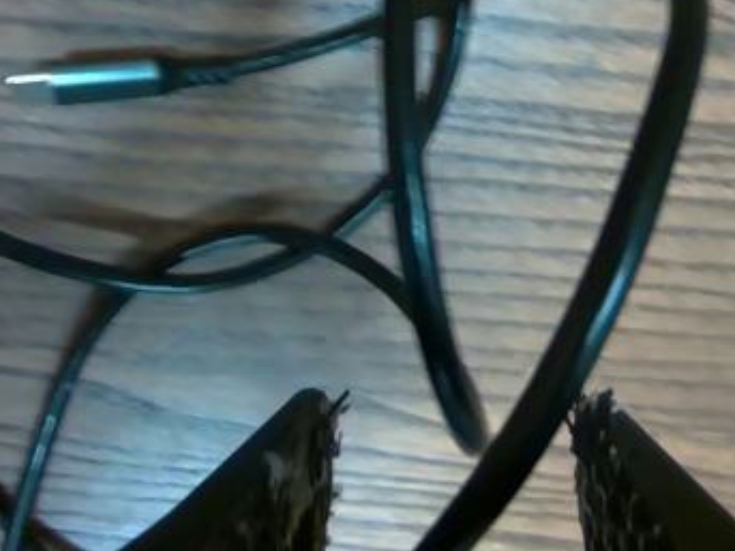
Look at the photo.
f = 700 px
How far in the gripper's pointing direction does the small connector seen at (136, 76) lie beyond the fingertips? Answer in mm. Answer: 80 mm
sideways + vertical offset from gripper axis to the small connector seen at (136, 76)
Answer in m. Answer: left 0.073 m / up 0.025 m
